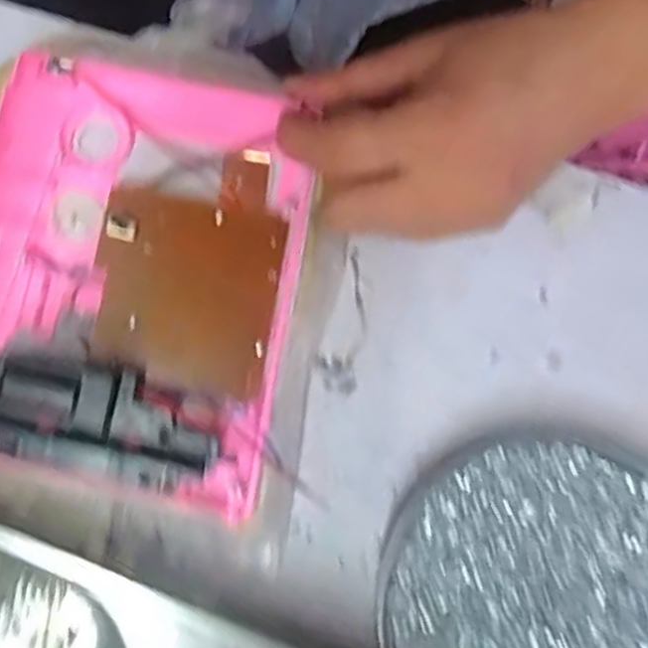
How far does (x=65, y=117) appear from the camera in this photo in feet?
0.953

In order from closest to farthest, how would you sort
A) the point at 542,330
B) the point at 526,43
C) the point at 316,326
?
the point at 526,43
the point at 316,326
the point at 542,330

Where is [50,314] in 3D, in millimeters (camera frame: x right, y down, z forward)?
(-111, -4, 289)

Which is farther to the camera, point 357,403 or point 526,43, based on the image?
point 357,403

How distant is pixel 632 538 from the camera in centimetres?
34.0

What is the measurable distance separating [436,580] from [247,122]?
198 millimetres

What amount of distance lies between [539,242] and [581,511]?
0.110 meters

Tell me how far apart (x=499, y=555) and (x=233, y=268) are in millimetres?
156

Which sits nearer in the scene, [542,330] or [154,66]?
[154,66]

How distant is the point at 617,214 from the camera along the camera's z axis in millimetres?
364

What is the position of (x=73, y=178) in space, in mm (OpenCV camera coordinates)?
(-106, -61, 295)

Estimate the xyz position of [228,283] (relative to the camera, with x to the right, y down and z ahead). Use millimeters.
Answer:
(-39, -18, 297)

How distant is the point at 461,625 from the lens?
1.091 feet

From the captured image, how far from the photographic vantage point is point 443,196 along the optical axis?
28.6 centimetres

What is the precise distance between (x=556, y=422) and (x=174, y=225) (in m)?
0.180

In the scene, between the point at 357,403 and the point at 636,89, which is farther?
the point at 357,403

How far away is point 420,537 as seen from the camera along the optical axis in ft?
1.086

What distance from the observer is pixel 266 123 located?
1.002ft

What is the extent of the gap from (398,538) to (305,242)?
0.410 ft

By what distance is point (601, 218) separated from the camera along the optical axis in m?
0.361

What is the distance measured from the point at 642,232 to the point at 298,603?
22.1 centimetres

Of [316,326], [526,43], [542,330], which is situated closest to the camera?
[526,43]

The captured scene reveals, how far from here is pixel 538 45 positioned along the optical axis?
10.84 inches
